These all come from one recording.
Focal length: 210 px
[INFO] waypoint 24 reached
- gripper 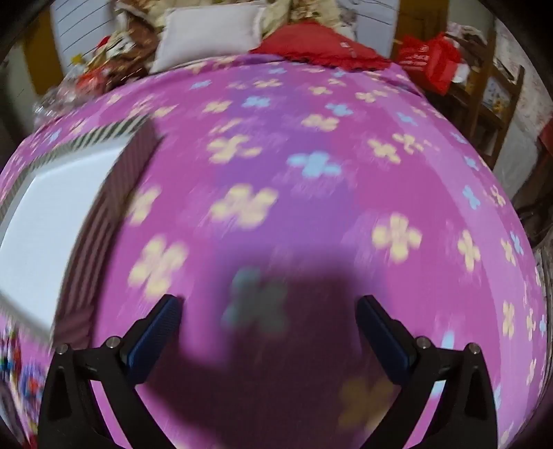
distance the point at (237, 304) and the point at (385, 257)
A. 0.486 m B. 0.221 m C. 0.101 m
C
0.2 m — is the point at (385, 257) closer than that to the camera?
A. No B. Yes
B
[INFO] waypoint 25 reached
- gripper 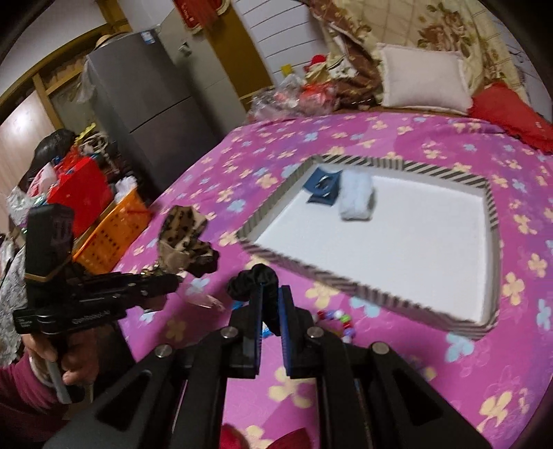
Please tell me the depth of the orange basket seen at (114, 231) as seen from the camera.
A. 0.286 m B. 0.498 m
B
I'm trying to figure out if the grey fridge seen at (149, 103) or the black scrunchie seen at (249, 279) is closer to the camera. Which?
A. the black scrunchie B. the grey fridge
A
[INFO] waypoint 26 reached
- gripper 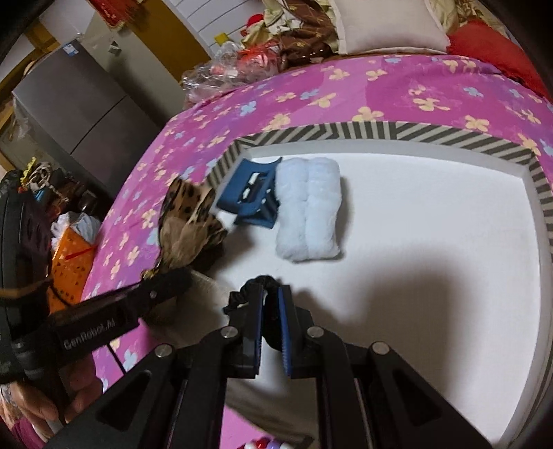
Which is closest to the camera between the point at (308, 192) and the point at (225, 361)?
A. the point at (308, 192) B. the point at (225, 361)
B
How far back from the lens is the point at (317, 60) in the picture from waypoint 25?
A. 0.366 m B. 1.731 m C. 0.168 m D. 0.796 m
D
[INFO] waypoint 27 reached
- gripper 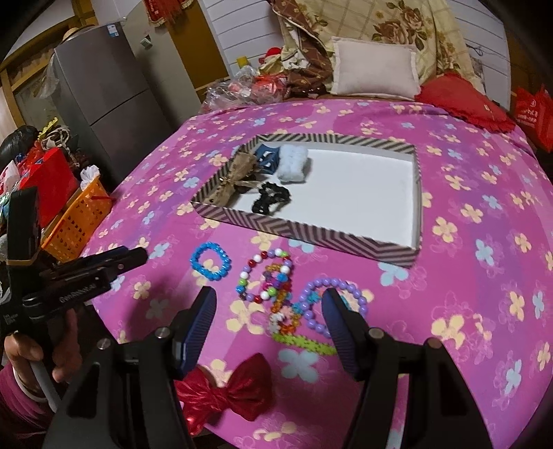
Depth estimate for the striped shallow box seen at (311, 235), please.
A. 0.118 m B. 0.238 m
B
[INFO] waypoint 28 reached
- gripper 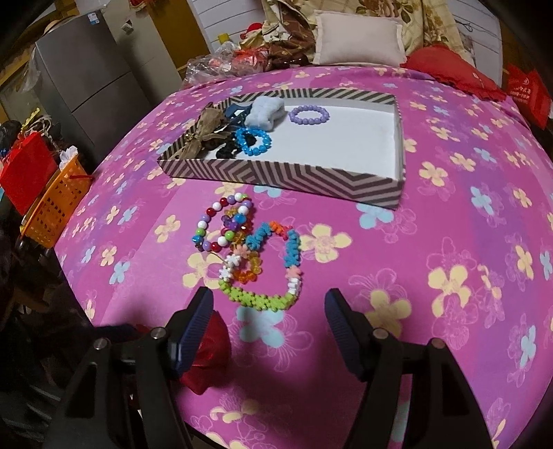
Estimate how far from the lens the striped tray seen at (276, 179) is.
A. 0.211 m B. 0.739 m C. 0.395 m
A
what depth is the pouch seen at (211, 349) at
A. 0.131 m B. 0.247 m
A
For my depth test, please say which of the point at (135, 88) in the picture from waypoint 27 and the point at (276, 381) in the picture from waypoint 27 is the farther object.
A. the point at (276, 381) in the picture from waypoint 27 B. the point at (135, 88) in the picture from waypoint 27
B
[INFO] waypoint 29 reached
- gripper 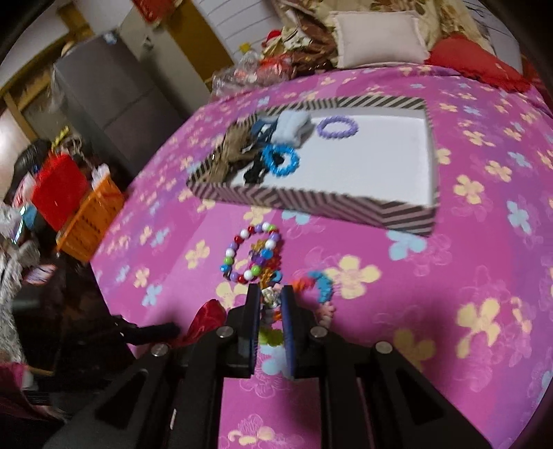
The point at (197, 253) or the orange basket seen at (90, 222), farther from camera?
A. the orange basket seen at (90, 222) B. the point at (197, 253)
A
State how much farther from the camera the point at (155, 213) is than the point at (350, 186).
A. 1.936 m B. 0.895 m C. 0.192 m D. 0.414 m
C
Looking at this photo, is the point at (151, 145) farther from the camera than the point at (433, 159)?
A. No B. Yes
B
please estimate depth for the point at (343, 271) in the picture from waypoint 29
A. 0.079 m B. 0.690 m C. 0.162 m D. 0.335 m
C
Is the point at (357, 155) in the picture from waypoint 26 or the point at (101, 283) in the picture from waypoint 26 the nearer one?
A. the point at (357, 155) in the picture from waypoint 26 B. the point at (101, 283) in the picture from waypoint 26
A
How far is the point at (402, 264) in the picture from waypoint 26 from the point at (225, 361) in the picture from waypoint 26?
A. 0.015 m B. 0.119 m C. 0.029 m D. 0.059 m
B
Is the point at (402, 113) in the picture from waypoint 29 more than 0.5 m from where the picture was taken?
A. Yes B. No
B
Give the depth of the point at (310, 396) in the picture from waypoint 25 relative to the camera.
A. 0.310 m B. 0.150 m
B
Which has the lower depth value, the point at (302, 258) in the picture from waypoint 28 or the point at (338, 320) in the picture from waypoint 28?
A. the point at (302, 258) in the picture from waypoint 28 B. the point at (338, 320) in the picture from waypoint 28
B
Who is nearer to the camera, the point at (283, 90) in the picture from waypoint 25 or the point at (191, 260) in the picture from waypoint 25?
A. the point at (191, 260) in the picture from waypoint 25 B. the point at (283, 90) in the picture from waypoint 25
A
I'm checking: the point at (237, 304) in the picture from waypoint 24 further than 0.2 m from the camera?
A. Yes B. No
B
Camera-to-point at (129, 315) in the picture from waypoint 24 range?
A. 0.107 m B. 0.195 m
A
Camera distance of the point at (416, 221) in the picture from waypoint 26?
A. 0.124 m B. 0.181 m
A
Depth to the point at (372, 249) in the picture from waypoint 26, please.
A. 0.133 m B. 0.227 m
A
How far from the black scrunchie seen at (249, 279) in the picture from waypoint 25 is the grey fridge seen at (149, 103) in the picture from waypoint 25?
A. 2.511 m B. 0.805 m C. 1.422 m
C
